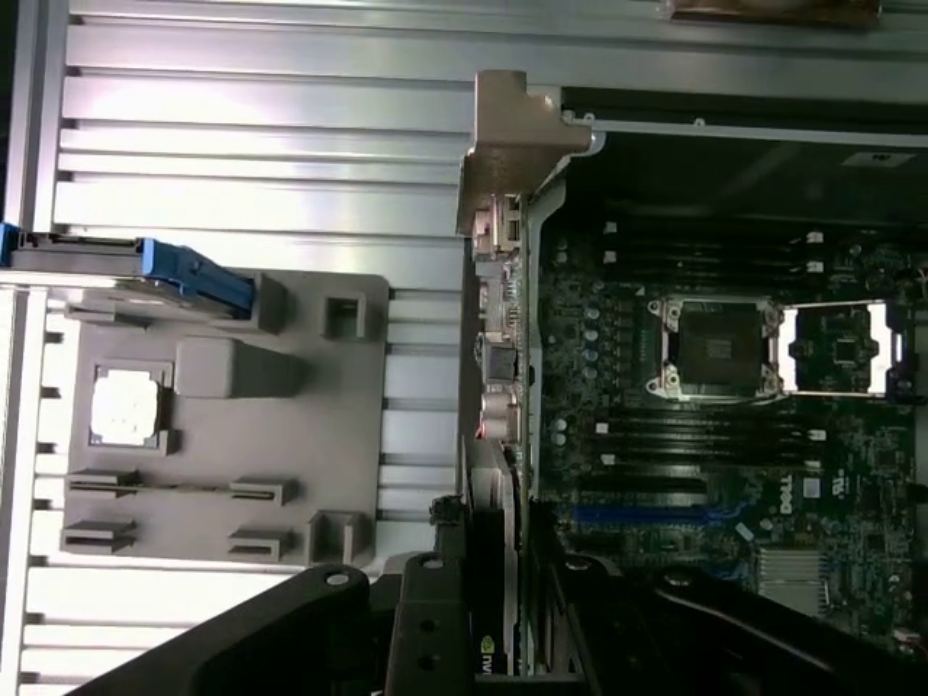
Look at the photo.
Q1. The CPU socket located at (717,341) — depth? Roughly is fine.
A1. Roughly 40 cm from the viewpoint.

Q2. Tell me how wide the CPU socket located at (717,341) is. Roughly is fine.
A2. I'd estimate 8 cm.

